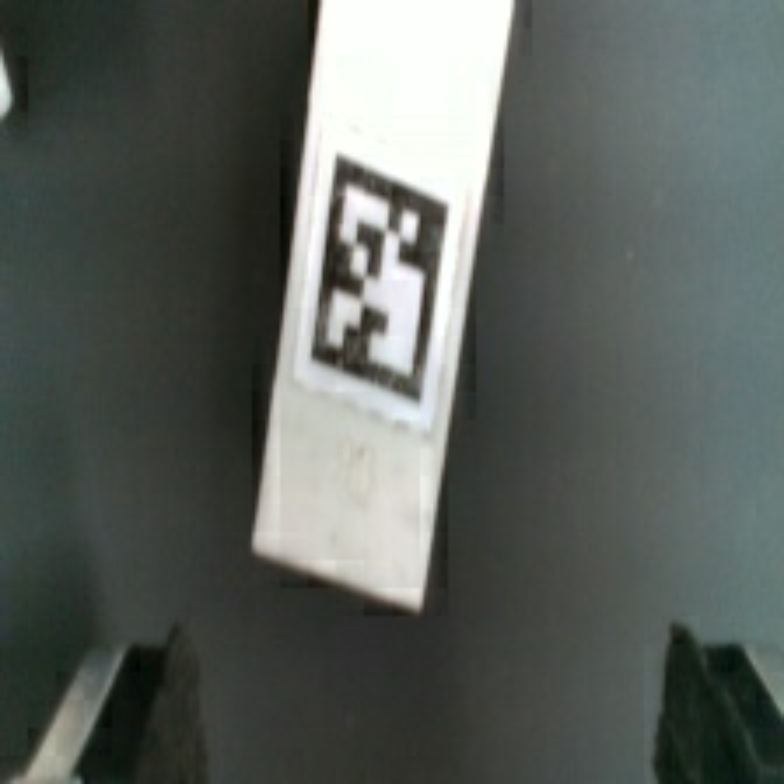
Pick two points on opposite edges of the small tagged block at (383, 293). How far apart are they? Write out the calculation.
Actual span ≈ 2.9 cm
Edge pixels: (287, 279), (464, 306)
Span in pixels = √((464 − 287)² + (306 − 279)²) = 179 px
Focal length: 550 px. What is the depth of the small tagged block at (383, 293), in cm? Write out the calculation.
Depth = focal length × actual span / span in pixels = 550 × 2.9 / 179 = 8.9 cm
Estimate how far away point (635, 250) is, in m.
0.125
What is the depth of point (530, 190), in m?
0.122
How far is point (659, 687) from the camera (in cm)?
13.5
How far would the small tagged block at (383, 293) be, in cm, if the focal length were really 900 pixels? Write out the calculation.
Depth = focal length × actual span / span in pixels = 900 × 2.9 / 179 = 14.6 cm
